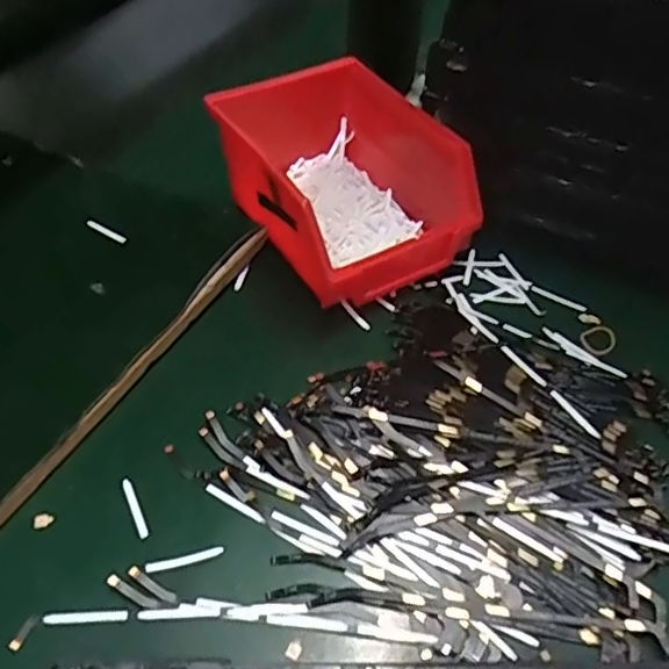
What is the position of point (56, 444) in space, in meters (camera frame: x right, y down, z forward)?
(-0.127, 0.050, 0.301)

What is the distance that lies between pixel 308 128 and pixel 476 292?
164 mm

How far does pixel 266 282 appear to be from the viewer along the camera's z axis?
0.39 m

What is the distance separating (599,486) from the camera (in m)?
0.30

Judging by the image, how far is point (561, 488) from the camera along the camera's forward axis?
0.30 metres

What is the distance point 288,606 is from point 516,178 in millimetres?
267

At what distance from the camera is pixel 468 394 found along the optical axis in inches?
13.16

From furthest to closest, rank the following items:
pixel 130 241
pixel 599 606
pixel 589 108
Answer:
pixel 130 241
pixel 589 108
pixel 599 606

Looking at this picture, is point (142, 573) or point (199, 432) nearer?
point (142, 573)

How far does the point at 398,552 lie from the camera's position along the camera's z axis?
0.918 feet

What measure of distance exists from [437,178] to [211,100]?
13.9cm

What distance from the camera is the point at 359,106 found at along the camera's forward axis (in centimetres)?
42.9

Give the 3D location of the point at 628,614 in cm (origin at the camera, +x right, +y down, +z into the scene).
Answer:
(11.8, 11.2, 26.4)

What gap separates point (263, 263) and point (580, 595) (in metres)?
0.24

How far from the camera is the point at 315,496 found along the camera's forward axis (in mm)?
295

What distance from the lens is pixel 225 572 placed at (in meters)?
0.27

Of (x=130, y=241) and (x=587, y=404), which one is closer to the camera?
(x=587, y=404)

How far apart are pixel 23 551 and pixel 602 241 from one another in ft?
1.10

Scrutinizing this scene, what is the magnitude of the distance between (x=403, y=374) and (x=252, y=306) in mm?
100

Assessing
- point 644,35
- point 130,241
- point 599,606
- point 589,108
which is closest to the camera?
point 599,606

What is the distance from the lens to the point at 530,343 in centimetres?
36.2

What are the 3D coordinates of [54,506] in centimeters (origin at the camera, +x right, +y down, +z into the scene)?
(-12.3, 7.6, 28.9)

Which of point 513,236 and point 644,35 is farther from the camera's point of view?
point 513,236
